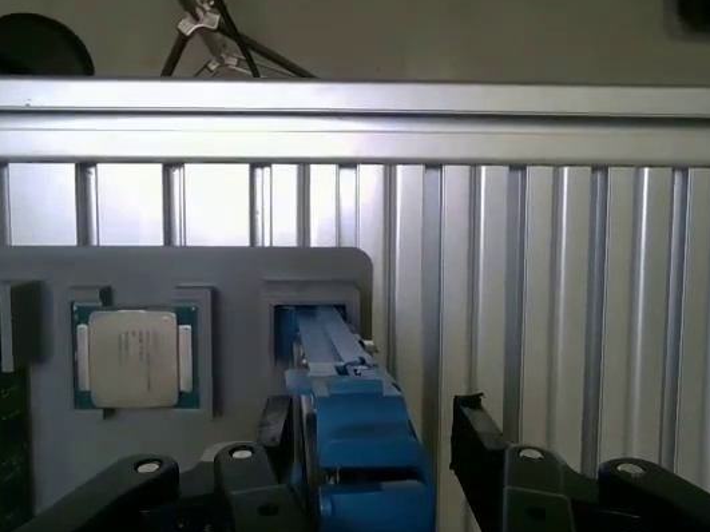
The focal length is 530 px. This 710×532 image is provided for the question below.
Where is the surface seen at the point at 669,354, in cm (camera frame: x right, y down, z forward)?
(15.6, 4.4, 27.0)

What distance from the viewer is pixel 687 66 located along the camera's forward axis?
44.16 inches

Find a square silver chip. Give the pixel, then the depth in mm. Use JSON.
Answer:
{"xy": [133, 356], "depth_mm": 224}

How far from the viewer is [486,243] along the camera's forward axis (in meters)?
0.257

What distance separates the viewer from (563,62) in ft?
3.615

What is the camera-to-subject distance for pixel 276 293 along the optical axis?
23.2 centimetres

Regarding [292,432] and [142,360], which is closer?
[292,432]

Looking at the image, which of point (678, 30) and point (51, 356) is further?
point (678, 30)

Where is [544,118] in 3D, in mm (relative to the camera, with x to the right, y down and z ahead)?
(92, -72, 260)

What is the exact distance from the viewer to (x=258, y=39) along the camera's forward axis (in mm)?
1044

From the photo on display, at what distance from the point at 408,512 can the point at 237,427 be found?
0.489ft

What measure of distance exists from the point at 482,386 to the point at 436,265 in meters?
0.063

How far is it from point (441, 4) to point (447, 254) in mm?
987

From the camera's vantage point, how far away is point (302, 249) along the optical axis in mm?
238

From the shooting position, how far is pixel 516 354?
0.261m

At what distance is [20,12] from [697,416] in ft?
4.083

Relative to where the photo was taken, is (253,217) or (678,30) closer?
(253,217)

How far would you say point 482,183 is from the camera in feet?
0.841
